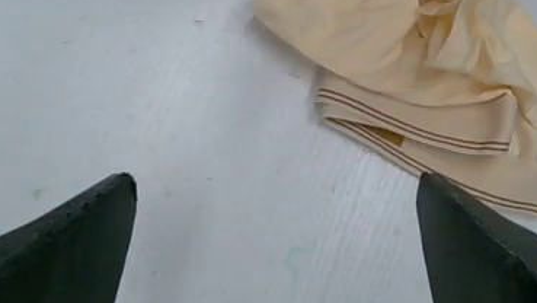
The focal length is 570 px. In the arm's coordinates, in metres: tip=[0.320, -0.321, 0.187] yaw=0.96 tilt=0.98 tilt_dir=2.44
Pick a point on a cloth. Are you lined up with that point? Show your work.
Cloth: at (440, 73)
Where the gripper would land if lowered straight down: (249, 172)
Gap right in the picture ≈ 0.112 m
Gap up in the picture ≈ 0.059 m
Picture right, in the arm's axes = (cos(yaw), sin(yaw)) = (cos(0.96), sin(0.96)) = (0.574, 0.819)
Picture up, in the arm's axes = (-sin(yaw), cos(yaw)) = (-0.819, 0.574)
Move = gap right × picture right + gap up × picture up = 0.112 × (0.574, 0.819) + 0.059 × (-0.819, 0.574) = (0.016, 0.126) m
Goal = tip + move = (0.320, -0.321) + (0.016, 0.126) = (0.336, -0.195) m
Distance to move = √(0.016² + 0.126²) = 0.127 m
Lined up (within 0.02 m)? 0.127 ≥ 0.02, so no
